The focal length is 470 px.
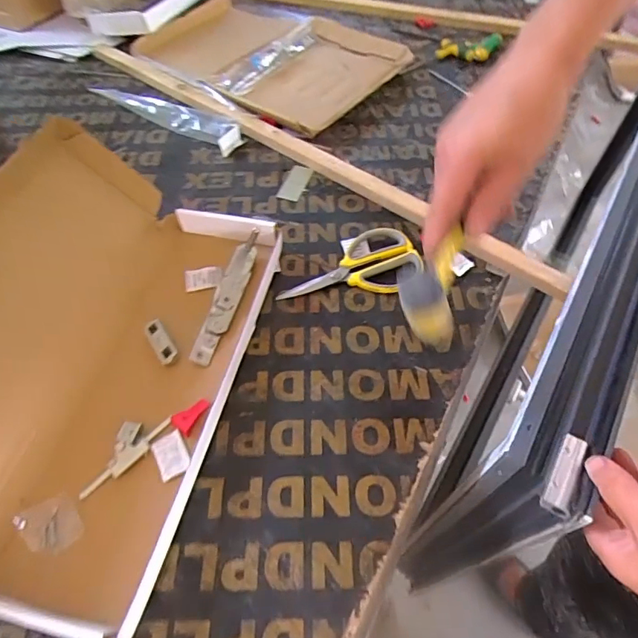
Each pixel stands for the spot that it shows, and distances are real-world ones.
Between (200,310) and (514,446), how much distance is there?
34.8 cm

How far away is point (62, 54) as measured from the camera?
0.87 meters

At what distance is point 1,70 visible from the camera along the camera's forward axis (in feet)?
2.92

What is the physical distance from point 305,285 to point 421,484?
24.4 cm

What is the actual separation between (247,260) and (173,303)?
0.309ft

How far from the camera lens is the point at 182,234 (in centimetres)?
57.6

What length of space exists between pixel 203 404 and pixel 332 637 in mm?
216

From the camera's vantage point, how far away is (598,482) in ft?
1.05

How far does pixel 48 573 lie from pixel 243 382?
21.7cm

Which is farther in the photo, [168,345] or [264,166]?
[264,166]

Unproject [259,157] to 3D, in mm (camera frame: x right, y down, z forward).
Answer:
(-86, -233, 683)

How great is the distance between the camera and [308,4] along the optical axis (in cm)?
96.9

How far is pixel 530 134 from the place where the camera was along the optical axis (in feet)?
1.00

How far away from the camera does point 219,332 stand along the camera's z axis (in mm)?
494

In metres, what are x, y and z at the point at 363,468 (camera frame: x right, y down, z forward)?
(0.039, 0.133, 0.420)

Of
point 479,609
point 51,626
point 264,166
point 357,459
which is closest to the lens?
point 51,626

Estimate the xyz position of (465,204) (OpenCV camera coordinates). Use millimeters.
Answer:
(101, -79, 328)

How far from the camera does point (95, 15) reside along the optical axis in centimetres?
86.3

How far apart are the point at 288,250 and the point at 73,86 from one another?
1.814ft

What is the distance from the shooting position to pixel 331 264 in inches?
22.13

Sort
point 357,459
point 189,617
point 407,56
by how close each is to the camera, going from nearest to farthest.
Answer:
point 189,617, point 357,459, point 407,56

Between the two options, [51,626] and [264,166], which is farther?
[264,166]

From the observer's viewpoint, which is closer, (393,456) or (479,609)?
(393,456)
